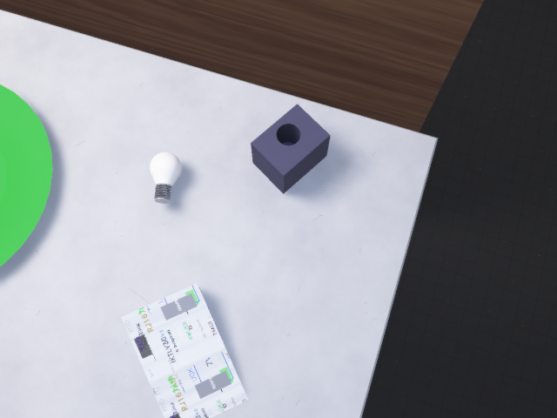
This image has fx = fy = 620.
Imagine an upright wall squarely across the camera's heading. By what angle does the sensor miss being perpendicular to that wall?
18°
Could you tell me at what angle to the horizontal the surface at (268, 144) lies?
0°
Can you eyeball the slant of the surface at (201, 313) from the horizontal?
14°
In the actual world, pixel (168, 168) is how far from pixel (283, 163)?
0.121 metres
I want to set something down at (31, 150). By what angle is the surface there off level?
12°
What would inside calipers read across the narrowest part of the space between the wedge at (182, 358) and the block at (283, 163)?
0.133 metres
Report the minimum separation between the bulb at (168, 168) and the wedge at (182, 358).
0.095 metres
